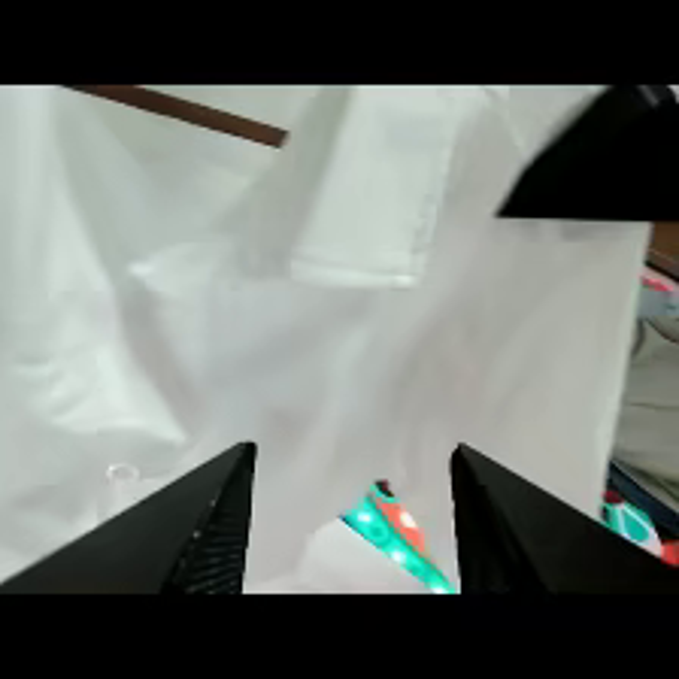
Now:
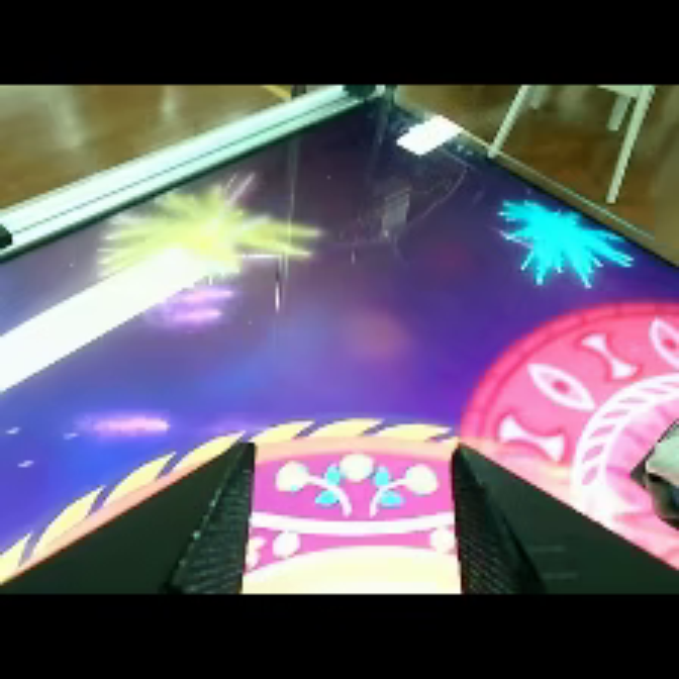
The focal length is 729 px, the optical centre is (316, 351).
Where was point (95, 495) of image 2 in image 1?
out of view
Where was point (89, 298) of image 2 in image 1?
out of view
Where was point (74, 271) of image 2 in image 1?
out of view
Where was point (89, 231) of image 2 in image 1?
out of view
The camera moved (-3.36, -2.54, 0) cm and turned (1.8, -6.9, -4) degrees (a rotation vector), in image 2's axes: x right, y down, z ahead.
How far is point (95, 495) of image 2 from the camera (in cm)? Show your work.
In image 1: out of view, so can't triangulate
Estimated depth ≈ 66.1 cm
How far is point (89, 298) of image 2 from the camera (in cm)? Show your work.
In image 1: out of view, so can't triangulate
Estimated depth ≈ 84.6 cm
